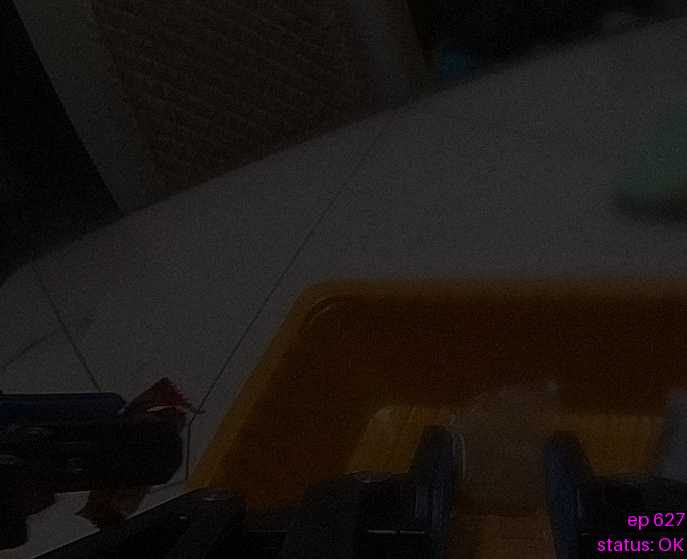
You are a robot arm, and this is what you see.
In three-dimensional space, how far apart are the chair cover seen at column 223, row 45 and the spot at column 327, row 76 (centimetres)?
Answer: 19.6 cm.
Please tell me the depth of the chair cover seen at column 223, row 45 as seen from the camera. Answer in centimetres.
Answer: 120.3 cm.
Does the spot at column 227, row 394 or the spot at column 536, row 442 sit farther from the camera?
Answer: The spot at column 227, row 394.
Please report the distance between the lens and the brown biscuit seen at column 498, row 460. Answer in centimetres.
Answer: 13.0 cm.
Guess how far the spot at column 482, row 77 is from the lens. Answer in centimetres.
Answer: 67.1 cm.
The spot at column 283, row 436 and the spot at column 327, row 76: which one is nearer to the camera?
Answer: The spot at column 283, row 436.
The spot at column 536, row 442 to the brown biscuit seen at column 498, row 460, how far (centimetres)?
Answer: 0.8 cm.
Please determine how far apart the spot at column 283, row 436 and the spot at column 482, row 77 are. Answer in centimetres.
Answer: 46.5 cm.
